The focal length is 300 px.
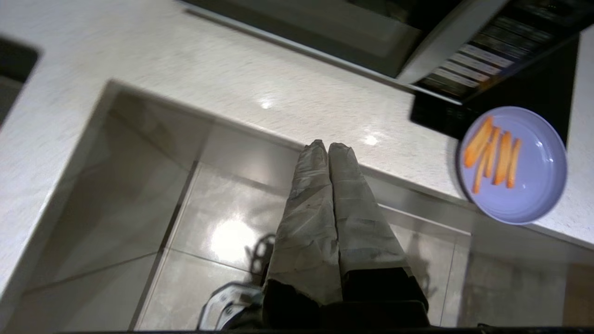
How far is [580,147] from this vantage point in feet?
1.852

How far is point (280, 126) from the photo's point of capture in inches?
19.34

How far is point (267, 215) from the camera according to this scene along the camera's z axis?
1.282m

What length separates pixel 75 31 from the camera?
48.3 cm

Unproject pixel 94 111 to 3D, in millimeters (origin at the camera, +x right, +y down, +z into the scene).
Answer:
(-309, -92, 465)

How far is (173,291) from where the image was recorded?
119.9cm

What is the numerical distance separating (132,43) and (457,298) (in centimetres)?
152.7

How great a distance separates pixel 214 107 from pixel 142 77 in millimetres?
123

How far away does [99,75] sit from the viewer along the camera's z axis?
474 mm

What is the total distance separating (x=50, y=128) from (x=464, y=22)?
0.574 meters

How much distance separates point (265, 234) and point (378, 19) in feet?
3.237

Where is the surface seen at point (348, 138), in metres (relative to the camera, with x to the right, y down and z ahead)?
(0.086, -0.054, 0.503)

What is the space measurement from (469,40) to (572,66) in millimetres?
405

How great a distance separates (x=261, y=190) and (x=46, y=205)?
2.900ft

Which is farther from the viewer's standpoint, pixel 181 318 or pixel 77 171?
pixel 181 318

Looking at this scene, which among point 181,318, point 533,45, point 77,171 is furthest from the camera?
point 181,318

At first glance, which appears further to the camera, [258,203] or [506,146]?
[258,203]

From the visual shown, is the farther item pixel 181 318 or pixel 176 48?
pixel 181 318

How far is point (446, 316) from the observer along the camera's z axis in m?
1.338

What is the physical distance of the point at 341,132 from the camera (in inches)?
19.81

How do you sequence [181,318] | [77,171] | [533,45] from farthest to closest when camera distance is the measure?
[181,318]
[77,171]
[533,45]

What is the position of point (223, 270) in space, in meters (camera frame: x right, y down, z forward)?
(-0.293, 0.405, 1.233)

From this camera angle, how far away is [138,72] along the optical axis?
0.483 meters
